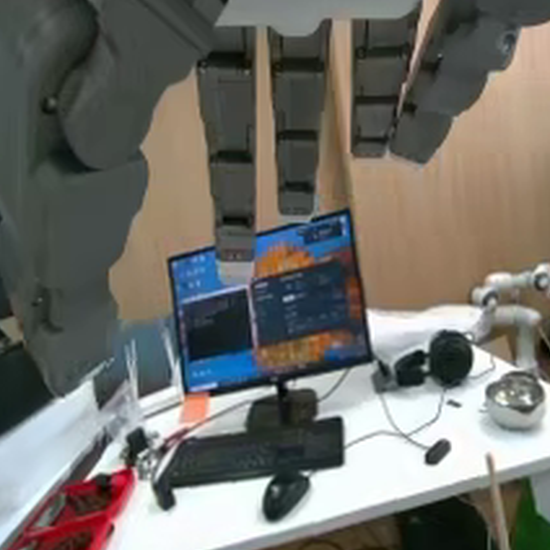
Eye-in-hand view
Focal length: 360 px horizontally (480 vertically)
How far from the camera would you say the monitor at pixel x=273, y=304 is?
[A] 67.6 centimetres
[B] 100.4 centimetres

B

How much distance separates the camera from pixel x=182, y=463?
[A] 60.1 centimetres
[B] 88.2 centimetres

B

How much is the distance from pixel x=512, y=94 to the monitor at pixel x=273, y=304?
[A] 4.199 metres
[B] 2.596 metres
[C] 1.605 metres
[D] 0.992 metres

B

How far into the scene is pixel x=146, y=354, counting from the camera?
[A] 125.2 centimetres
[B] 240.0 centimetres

B

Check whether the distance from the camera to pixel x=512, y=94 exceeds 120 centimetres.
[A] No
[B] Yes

B

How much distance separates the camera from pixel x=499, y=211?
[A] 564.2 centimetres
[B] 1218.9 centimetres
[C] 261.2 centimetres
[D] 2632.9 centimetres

C

